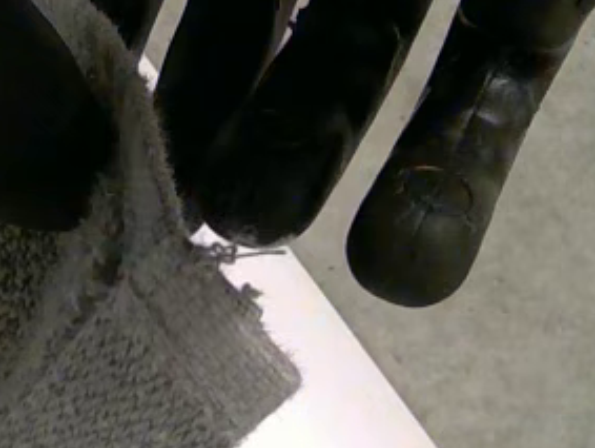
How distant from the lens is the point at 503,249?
685mm

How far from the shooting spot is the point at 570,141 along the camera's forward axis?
659mm

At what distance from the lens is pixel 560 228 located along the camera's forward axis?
26.42 inches

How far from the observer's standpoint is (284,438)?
0.506 meters

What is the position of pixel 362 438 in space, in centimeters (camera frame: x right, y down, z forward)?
(4.6, 15.6, 60.7)

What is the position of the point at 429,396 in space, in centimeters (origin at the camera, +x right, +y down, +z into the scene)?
(11.0, 14.7, 72.1)

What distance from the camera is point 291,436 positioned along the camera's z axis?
51.6 cm

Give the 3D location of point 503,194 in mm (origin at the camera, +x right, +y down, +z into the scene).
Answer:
(154, -21, 677)

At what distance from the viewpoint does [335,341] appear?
0.680 meters

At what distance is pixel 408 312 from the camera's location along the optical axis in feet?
2.338

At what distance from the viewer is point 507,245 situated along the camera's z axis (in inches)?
26.88

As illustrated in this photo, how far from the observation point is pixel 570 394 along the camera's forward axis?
69.2 centimetres
